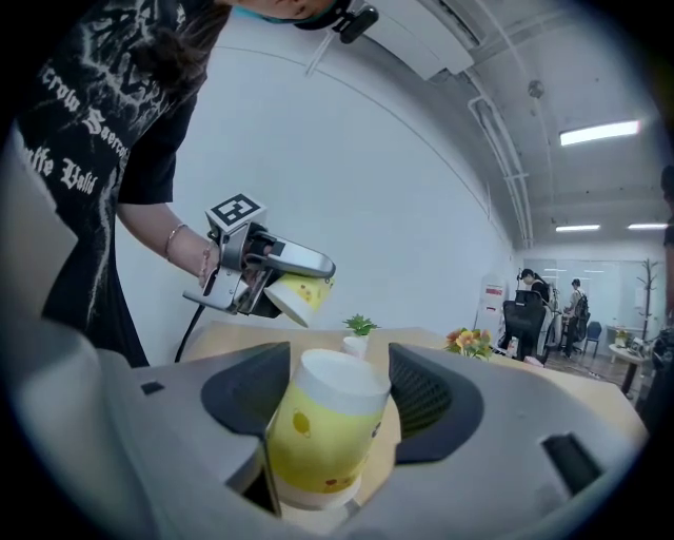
**Question:** Quick sanity check: the table seen at <234, 338> more than 200 mm out from the camera? (yes/no)
**Answer:** yes

**Question:** So how far away from us is point <280, 223> in this picture?
**Answer:** The depth is 560 mm.

**Question:** What distance is point <441, 261> from the camera at?
**Answer:** Point <441, 261> sits about 1051 mm away.

**Question:** What distance separates point <215, 300> from the camera?
**Answer:** Roughly 151 mm.

**Question:** For this image, determine the depth of point <275, 190>.
**Answer:** Roughly 548 mm.

**Question:** Point <248, 276> — depth?
**Answer:** 191 mm, roughly.

**Question:** Can you tell how far point <417, 220> is from the camera?
**Answer:** Estimated at 917 mm.

